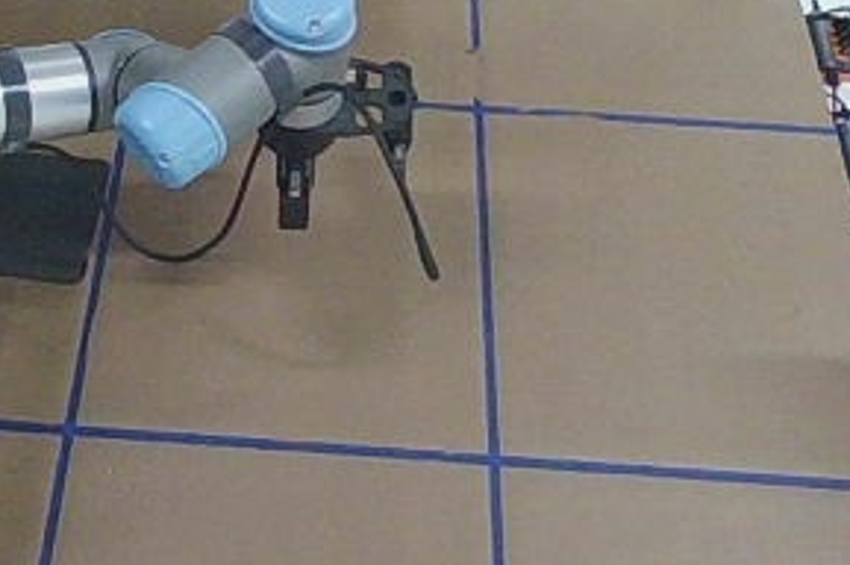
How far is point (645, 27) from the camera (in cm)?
130.7
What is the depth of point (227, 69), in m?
0.765
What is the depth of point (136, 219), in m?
1.155
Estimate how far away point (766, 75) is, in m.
1.264
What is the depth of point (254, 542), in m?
0.966
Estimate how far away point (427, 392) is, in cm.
104.5
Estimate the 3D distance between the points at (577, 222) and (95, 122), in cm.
55.8
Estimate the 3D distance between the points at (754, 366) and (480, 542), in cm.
32.9
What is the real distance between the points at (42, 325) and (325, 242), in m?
0.299
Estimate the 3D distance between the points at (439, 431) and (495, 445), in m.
0.053
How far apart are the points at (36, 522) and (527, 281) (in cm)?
53.2
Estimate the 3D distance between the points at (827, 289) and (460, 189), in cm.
38.2
